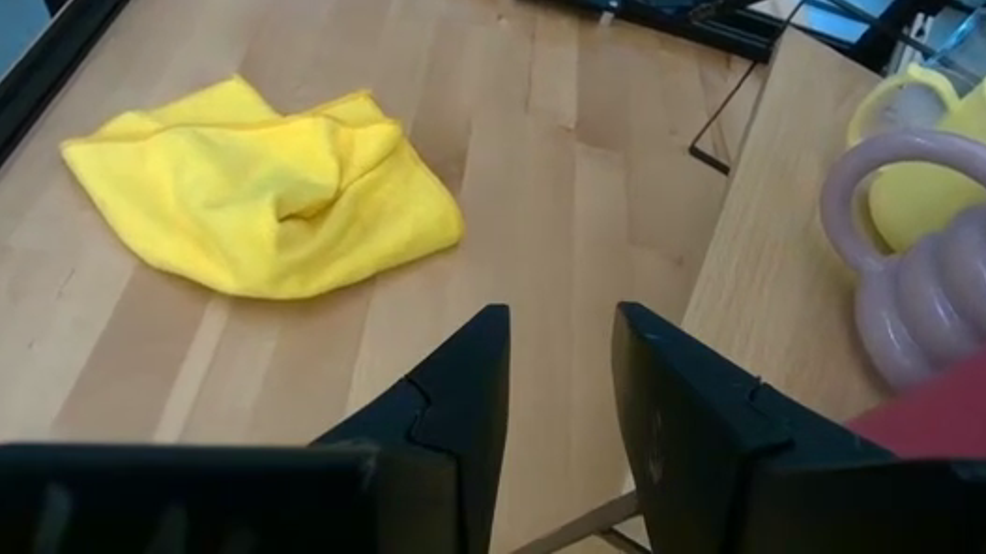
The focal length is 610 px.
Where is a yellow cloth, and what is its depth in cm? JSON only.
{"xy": [270, 204], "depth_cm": 34.8}
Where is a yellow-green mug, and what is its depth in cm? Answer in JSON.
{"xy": [936, 195], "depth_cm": 28.5}
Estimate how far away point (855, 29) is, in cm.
73.8
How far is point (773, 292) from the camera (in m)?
0.301
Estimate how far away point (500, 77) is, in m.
0.560
